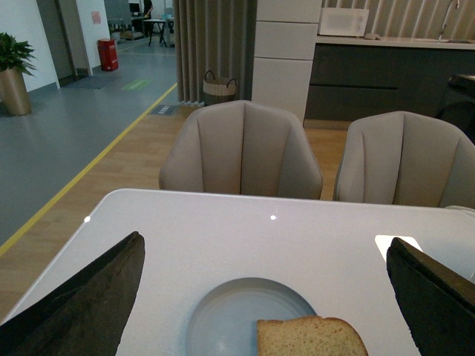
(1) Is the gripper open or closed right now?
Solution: Open
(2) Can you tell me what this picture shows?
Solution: A slice of bread and a round grey plate sit on a white table with padded chairs behind it, in a room with a kitchen-like counter and an open floor area beyond, seen between two dark gripper fingers.
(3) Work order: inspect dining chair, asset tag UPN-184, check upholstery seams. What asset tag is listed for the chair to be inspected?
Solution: UPN-184
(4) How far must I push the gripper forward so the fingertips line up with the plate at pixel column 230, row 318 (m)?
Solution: 0.212 m
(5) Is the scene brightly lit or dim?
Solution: Fairly bright, with even indoor light
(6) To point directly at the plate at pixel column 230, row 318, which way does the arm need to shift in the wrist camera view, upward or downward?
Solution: Down
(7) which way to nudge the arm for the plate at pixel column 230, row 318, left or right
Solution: Left
